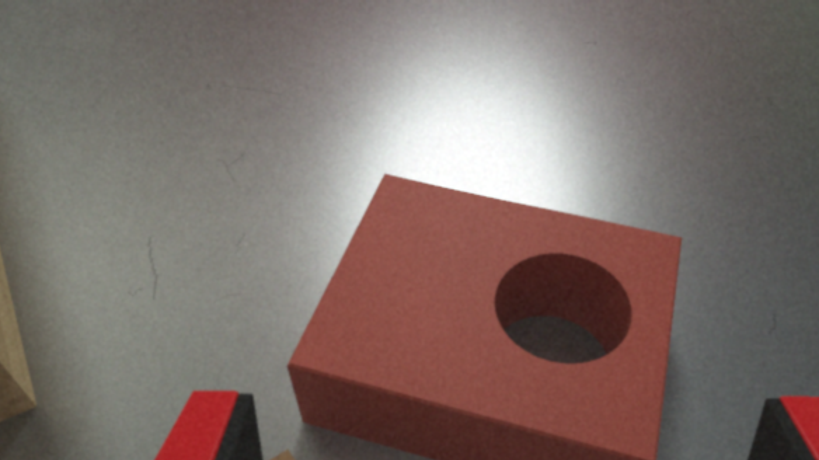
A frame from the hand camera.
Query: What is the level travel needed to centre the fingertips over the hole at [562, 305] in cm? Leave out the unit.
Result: 3.6
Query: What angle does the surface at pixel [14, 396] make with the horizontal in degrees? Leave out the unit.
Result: 90
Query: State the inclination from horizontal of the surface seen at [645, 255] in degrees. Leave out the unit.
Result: 0
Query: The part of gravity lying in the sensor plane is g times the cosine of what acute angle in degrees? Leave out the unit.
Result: 48
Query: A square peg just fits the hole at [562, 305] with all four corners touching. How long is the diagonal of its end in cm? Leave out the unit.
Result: 2.6
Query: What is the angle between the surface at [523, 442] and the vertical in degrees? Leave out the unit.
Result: 0
